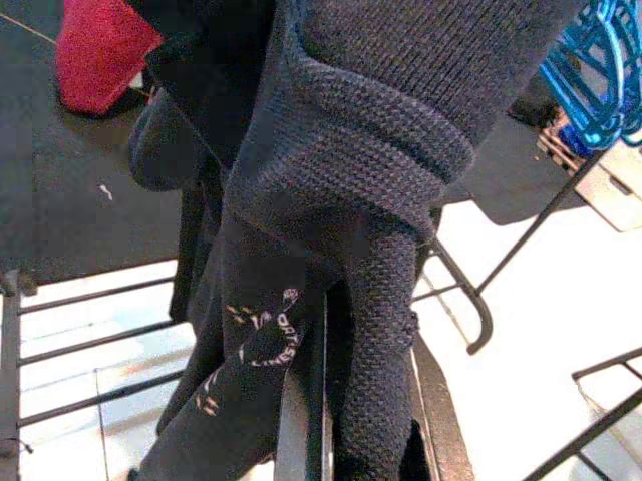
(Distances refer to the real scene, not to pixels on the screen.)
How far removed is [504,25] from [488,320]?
1057mm

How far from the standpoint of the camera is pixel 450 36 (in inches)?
2.47

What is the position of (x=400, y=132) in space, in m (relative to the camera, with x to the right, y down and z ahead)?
(0.012, -0.016, 0.062)

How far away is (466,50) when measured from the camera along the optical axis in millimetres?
63

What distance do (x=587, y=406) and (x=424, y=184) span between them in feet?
4.250

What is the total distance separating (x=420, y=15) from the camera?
0.207 feet

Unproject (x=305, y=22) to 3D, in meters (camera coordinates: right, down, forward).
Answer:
(-0.003, -0.037, 0.069)

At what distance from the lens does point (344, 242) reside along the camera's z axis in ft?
0.221

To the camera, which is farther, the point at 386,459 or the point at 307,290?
the point at 307,290

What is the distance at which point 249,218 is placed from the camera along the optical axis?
7.9cm

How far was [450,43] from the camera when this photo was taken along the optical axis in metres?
0.063

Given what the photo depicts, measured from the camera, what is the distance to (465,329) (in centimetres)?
112.8

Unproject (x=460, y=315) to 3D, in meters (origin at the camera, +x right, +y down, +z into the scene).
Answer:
(0.390, 0.219, 1.154)

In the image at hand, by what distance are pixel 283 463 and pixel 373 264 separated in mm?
33

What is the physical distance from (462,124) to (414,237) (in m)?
0.020

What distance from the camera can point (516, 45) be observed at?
6.6cm

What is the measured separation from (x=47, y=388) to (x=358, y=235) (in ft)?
3.228

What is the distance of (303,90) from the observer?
0.068 meters
